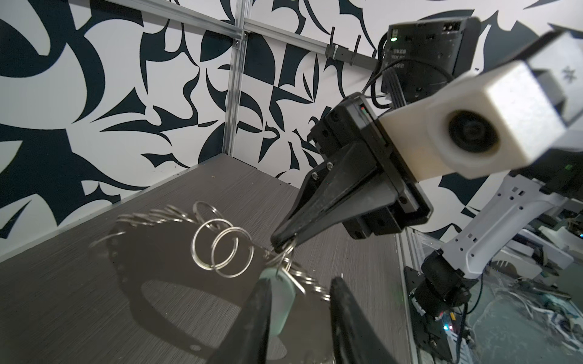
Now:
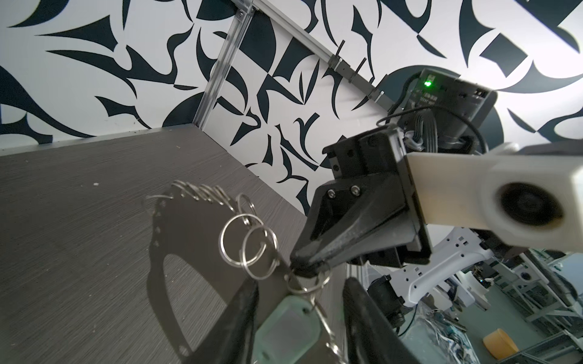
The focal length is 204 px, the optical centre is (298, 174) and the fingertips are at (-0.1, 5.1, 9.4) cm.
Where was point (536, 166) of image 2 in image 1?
[460, 90]
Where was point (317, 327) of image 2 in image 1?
[291, 289]
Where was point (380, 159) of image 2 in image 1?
[346, 131]
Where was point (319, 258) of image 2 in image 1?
[290, 233]
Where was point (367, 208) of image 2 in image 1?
[333, 180]
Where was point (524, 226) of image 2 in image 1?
[475, 155]
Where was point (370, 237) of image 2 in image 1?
[342, 206]
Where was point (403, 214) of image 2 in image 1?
[376, 177]
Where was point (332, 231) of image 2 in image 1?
[303, 208]
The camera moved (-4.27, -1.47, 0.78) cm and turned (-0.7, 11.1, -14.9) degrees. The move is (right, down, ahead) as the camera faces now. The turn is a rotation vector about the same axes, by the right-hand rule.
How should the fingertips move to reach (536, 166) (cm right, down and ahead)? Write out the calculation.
Same point in image 1: (460, 90)
Lens distortion: small
Corrected for the turn = (460, 90) rotated by (0.7, -11.1, 14.9) degrees = (418, 132)
Shift in x = 418 - 536 = -118 px
Pixels from centre = 418 - 298 = 120 px
Depth = (focal length × move right - pixels from centre × move ahead) / shift = (204 × (-4.27) - 120 × 0.78) / (-118) = (-871.08 - 93.6) / (-118) = -964.68 / (-118) = 8.2 cm
Right of the camera = (x - centre x) × depth / focal length = (536 - 298) × 8.2 / 204 = 9.6 cm
Down from the camera = (y - centre y) × depth / focal length = (166 - 174) × 8.2 / 204 = -0.3 cm
Offset = (right, down, depth) - fingertips = (9.6, -0.3, 8.2) - (-0.1, 5.1, 9.4) = (9.7, -5.4, -1.2) cm
Is that point where the fingertips would close? no
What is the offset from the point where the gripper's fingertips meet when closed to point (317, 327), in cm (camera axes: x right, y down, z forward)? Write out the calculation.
Same point in image 1: (291, 289)
Lens distortion: small
Corrected for the turn = (291, 289) rotated by (0.7, -11.1, 14.9) degrees = (221, 279)
Shift in x = 221 - 317 = -96 px
Pixels from centre = 221 - 298 = -77 px
Depth = (focal length × move right - pixels from centre × move ahead) / shift = (204 × (-4.27) - (-77) × 0.78) / (-96) = (-871.08 - (-60.06)) / (-96) = -811.02 / (-96) = 8.4 cm
Right of the camera ≈ 0.8 cm
Down from the camera ≈ 6.0 cm
Offset = (right, down, depth) - fingertips = (0.8, 6.0, 8.4) - (-0.1, 5.1, 9.4) = (0.9, 0.9, -1.0) cm
Is that point where the fingertips would close? yes
